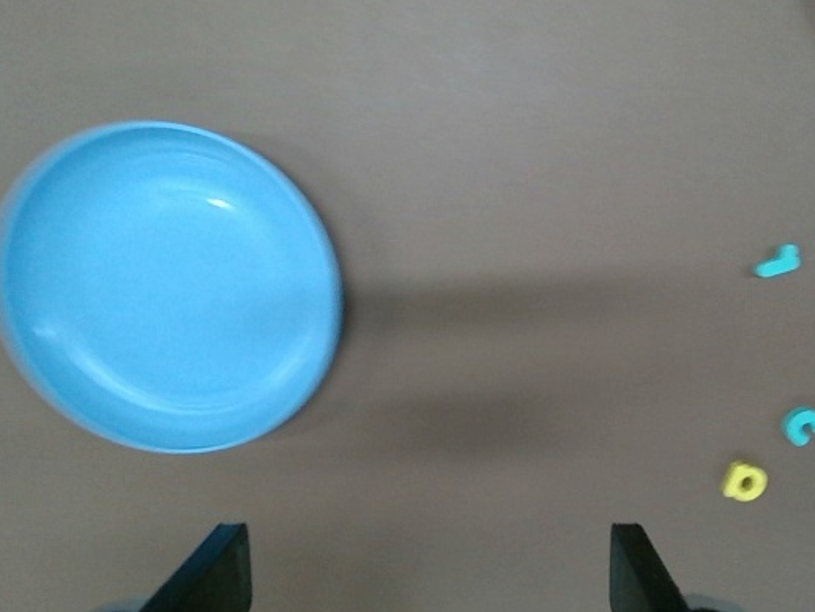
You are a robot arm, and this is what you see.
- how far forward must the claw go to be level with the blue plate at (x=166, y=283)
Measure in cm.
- 21.6 cm
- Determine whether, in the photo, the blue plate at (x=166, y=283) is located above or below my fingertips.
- above
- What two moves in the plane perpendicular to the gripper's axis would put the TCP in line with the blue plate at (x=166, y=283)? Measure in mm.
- 177 mm left / 57 mm up
